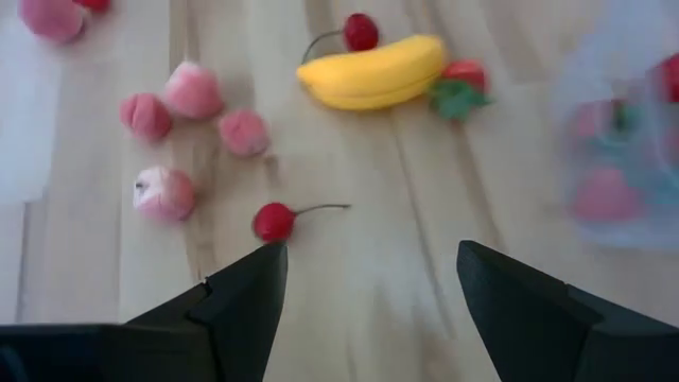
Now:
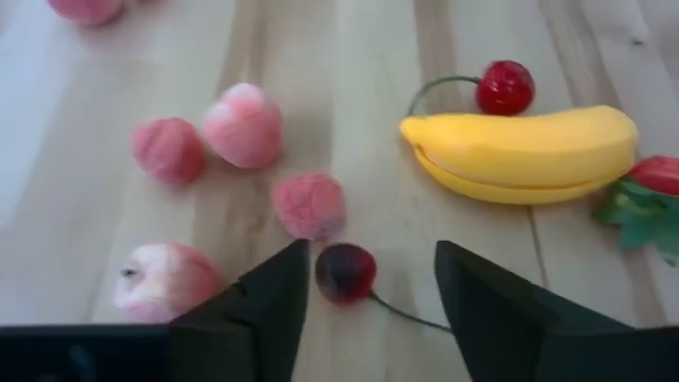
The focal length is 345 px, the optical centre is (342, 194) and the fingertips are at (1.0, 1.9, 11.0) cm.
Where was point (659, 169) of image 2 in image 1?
[456, 67]
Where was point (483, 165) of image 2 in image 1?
[349, 85]
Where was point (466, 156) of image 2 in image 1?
[337, 82]
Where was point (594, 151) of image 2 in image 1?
[413, 62]
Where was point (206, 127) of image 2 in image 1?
[167, 95]
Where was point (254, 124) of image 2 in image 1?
[198, 86]
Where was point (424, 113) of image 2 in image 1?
[312, 60]
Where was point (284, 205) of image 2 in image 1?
[228, 134]
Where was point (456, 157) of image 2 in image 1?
[331, 84]
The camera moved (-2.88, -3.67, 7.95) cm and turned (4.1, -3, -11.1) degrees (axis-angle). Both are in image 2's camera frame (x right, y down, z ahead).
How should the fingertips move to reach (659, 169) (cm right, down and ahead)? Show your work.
In image 1: (456, 67)
Lens distortion: small
With the camera's turn undone = (456, 67) rotated by (-4.1, 3, 11.1) degrees = (494, 118)
Shift in x = 494 − 659 = -165 px
Pixels from centre = 494 − 342 = 152 px
Depth = (focal length × move right − pixels from centre × move ahead) / shift = (345 × (-2.88) − 152 × 7.95) / (-165) = (-993.6 − 1208.4) / (-165) = -2202 / (-165) = 13.3 cm
Right of the camera ≈ 12.4 cm
Down from the camera ≈ -1.0 cm
Offset = (right, down, depth) − fingertips = (12.4, -1.0, 13.3) − (1.0, 1.9, 11.0) = (11.4, -2.9, 2.3) cm
If I closed now, would that point be between the fingertips? no
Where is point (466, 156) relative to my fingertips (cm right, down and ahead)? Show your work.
In image 1: (337, 82)
Lens distortion: small
With the camera's turn undone = (337, 82) rotated by (-4.1, 3, 11.1) degrees = (374, 111)
Shift in x = 374 − 466 = -92 px
Pixels from centre = 374 − 342 = 32 px
Depth = (focal length × move right − pixels from centre × move ahead) / shift = (345 × (-2.88) − 32 × 7.95) / (-92) = (-993.6 − 254.4) / (-92) = -1248 / (-92) = 13.6 cm
Right of the camera = (x − centre x) × depth / focal length = (466 − 342) × 13.6 / 345 = 4.9 cm
Down from the camera = (y − centre y) × depth / focal length = (156 − 194) × 13.6 / 345 = -1.5 cm
Offset = (right, down, depth) − fingertips = (4.9, -1.5, 13.6) − (1.0, 1.9, 11.0) = (3.9, -3.4, 2.6) cm
If I closed now, would that point be between the fingertips? no
